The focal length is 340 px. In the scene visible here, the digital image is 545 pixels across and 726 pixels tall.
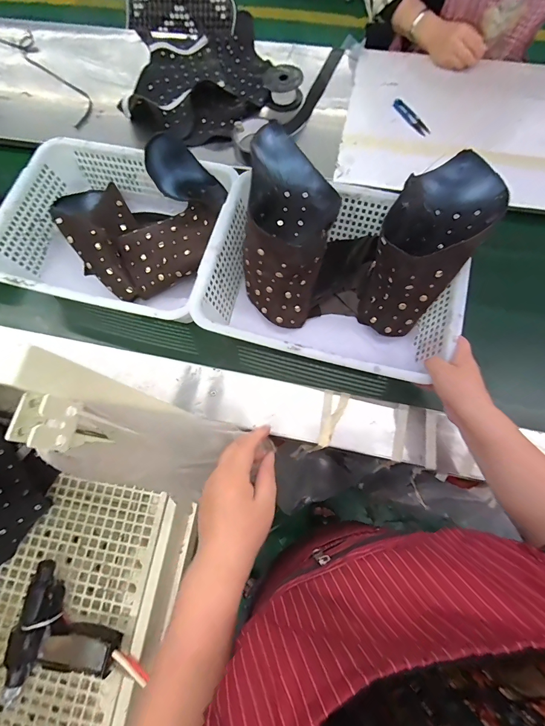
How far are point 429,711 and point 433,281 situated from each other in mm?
460

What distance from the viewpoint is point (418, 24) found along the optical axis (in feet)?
2.412

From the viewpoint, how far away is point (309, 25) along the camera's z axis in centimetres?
148.3

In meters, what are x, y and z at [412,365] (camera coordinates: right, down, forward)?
(0.237, 0.005, 0.572)

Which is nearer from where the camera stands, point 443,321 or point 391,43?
point 443,321

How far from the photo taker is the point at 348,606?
0.823 ft

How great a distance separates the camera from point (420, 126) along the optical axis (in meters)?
0.684

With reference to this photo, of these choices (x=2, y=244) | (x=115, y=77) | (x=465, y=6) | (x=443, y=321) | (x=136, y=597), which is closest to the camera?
(x=136, y=597)

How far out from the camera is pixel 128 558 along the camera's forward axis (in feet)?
1.465

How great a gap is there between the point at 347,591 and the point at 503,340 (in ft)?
1.736

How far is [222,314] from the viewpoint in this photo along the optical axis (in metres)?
0.580

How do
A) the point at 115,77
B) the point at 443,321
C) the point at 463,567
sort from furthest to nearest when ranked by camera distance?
the point at 115,77 > the point at 443,321 > the point at 463,567

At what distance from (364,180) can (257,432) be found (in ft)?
1.826

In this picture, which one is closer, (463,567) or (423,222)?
(463,567)

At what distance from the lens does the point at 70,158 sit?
63.4cm

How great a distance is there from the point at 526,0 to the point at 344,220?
0.567 metres

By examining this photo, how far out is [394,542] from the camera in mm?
291

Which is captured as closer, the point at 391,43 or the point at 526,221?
the point at 526,221

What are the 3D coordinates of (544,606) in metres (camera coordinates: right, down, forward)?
(0.164, 0.146, 0.202)

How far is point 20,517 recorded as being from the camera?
1.418ft

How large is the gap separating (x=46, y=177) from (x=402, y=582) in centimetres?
82.0

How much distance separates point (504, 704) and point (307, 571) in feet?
0.542

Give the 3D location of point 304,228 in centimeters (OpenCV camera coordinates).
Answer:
(5.2, -22.2, 55.5)
